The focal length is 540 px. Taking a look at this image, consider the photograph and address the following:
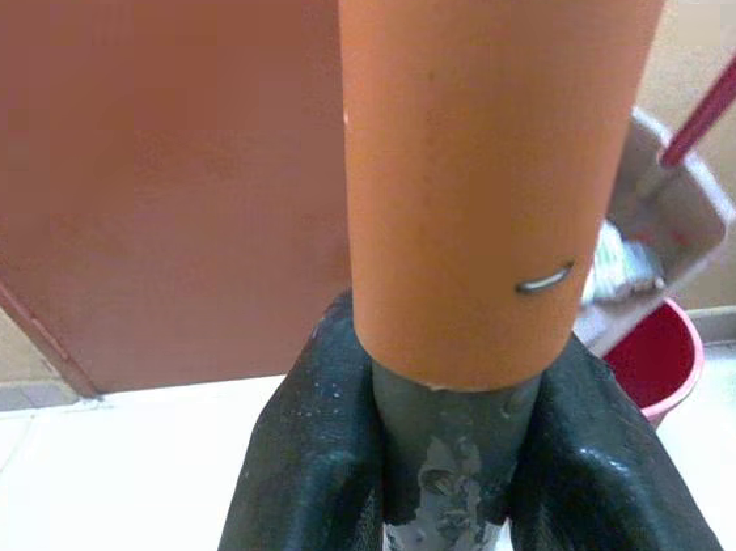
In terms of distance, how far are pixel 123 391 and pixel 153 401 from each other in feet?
0.23

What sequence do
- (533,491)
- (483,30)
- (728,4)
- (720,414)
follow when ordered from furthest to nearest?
(720,414), (728,4), (533,491), (483,30)

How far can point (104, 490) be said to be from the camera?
3.052 ft

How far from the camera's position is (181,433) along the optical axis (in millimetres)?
988

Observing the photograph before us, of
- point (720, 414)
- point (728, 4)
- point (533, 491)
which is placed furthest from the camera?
point (720, 414)

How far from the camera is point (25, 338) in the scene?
3.226 feet

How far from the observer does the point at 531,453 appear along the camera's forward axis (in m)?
0.07

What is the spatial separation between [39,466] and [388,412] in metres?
1.15

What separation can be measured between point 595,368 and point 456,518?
0.03 metres

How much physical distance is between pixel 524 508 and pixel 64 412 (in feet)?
3.92

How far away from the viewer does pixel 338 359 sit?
0.07 m

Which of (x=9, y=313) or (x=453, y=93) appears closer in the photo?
(x=453, y=93)

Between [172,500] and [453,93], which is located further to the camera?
[172,500]

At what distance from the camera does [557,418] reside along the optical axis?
63mm

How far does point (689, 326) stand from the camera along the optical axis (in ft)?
2.12

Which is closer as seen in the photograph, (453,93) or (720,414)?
(453,93)

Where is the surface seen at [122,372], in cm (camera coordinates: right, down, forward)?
(-46.9, 18.6, 103.4)

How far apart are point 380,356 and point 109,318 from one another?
1.00 meters

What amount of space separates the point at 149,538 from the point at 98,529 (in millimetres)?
96

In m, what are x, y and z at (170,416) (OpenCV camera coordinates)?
(-0.372, 0.268, 1.019)

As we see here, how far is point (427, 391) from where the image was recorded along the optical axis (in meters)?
0.06

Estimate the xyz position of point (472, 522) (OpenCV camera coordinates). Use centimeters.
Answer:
(1.4, 3.3, 7.1)

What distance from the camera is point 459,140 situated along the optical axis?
5.1cm
